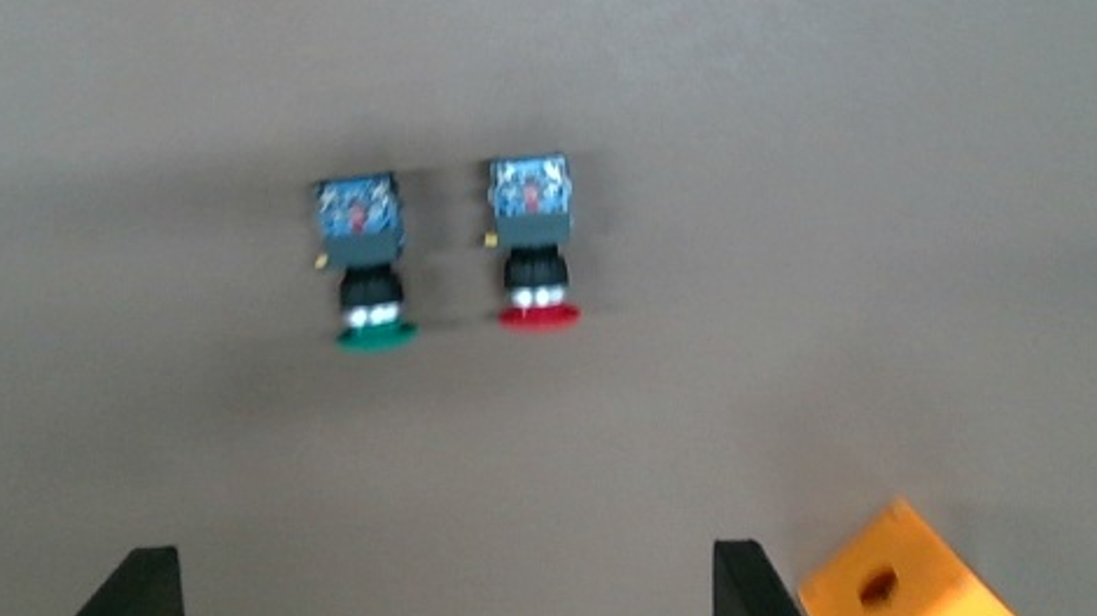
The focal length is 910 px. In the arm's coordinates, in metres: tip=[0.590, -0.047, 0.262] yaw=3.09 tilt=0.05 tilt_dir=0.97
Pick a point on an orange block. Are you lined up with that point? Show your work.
Orange block: at (899, 593)
Where the gripper would land: (492, 268)
Gap right in the image ≈ 0.180 m
Gap up in the image ≈ -0.140 m
Image right, in the arm's axes = (cos(yaw), sin(yaw)) = (cos(3.09), sin(3.09)) = (-0.999, 0.052)
Image up, in the arm's axes = (-sin(yaw), cos(yaw)) = (-0.052, -0.999)
Move = gap right × image right + gap up × image up = 0.180 × (-0.999, 0.052) + (-0.140) × (-0.052, -0.999) = (-0.173, 0.149) m
Goal = tip + move = (0.590, -0.047) + (-0.173, 0.149) = (0.417, 0.102) m
Distance to move = √((-0.173)² + 0.149²) = 0.228 m
Lined up (within 0.02 m)? 0.228 ≥ 0.02, so no
